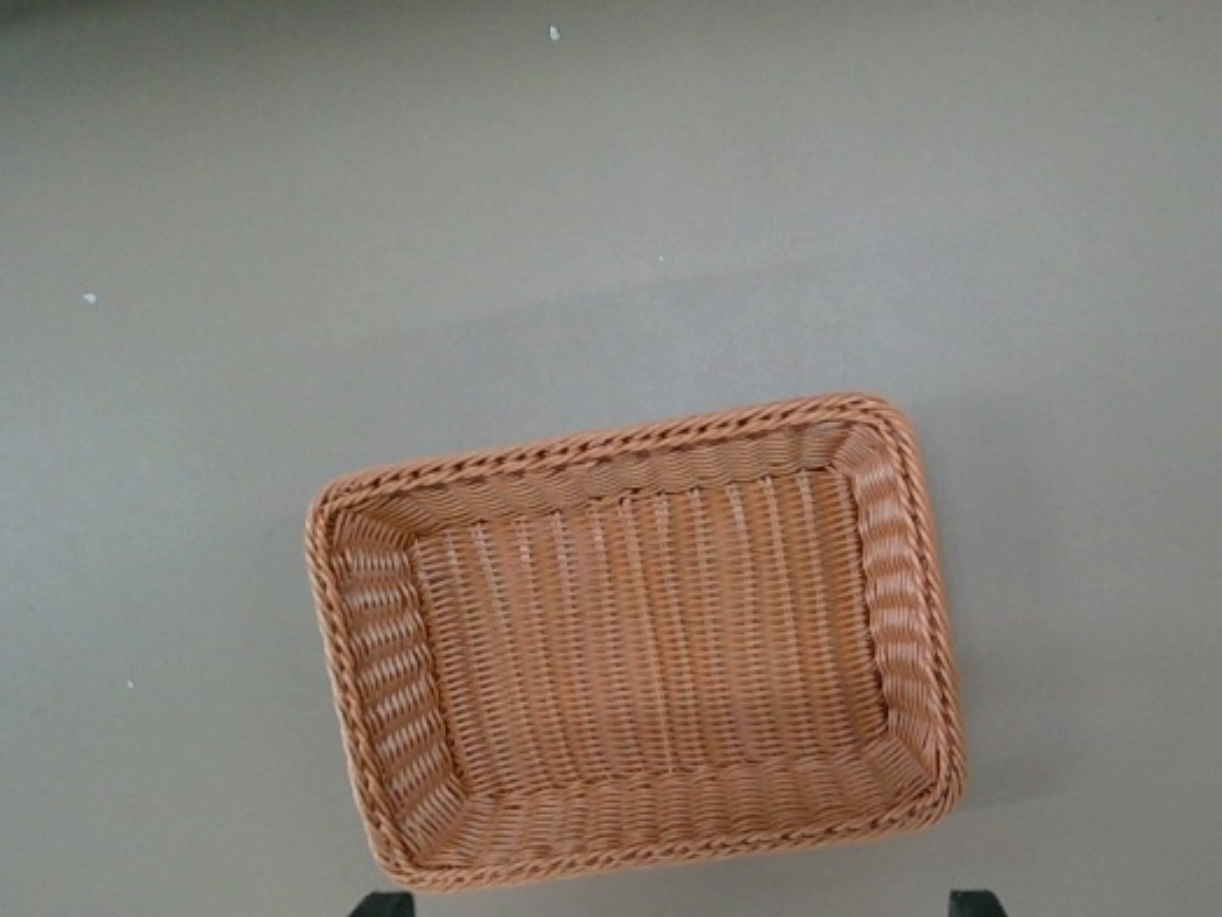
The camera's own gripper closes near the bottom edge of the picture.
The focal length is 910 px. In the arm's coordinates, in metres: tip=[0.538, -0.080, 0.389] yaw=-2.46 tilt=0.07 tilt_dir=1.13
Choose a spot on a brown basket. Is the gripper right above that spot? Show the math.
Brown basket: at (633, 647)
Where the gripper would land: (764, 596)
Error right in the picture ≈ -0.082 m
Error up in the picture ≈ -0.030 m
Picture right, in the arm's axes = (cos(yaw), sin(yaw)) = (cos(-2.46), sin(-2.46)) = (-0.777, -0.630)
Picture up, in the arm's axes = (-sin(yaw), cos(yaw)) = (0.630, -0.777)
Move = error right × picture right + error up × picture up = -0.082 × (-0.777, -0.630) + (-0.030) × (0.630, -0.777) = (0.045, 0.075) m
New position = tip + move = (0.538, -0.080) + (0.045, 0.075) = (0.583, -0.005) m
Distance to move = √(0.045² + 0.075²) = 0.087 m
Lined up (within 0.02 m)? 0.087 ≥ 0.02, so no
